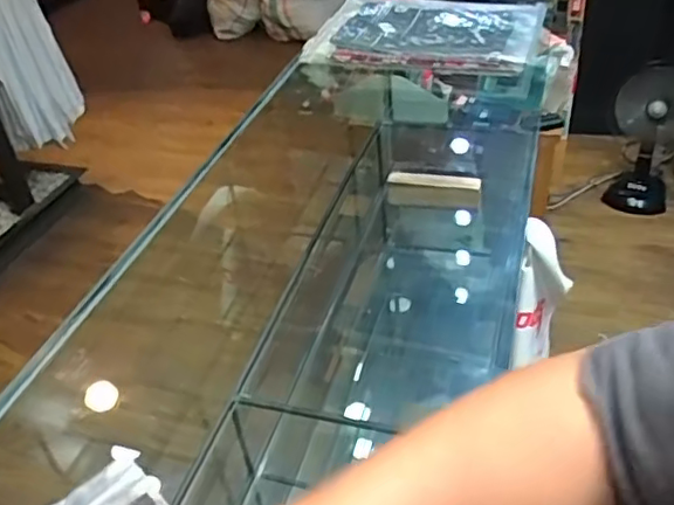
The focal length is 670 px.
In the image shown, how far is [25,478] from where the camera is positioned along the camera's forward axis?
196.9cm

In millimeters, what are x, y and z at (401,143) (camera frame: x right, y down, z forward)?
(178, -299, 1806)

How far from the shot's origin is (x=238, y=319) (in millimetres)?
2343

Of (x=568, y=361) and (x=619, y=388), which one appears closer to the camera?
(x=619, y=388)

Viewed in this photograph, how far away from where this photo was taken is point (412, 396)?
2.002m

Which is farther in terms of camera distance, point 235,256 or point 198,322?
point 235,256

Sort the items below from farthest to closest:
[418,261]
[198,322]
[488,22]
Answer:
[198,322] > [418,261] > [488,22]

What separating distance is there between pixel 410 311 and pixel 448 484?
1519 mm

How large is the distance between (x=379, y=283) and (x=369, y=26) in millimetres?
848

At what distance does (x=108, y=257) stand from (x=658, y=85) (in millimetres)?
2308

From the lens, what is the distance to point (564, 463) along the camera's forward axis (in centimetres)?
37.4

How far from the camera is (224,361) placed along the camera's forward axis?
2.315 meters

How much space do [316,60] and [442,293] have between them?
962mm

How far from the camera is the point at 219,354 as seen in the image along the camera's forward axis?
2327mm

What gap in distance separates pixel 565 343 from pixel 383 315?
2.664ft

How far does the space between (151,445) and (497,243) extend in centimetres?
120.9

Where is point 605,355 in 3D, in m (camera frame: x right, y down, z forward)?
(0.149, 0.057, 0.368)

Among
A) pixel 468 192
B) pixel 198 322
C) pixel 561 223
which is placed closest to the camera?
pixel 468 192

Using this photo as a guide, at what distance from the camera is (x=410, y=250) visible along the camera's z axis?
1.803 meters

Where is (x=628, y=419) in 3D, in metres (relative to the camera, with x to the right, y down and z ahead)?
(0.152, 0.087, 0.346)

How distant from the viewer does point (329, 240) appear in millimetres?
1884

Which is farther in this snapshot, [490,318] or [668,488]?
[490,318]

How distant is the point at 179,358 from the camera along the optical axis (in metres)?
2.330
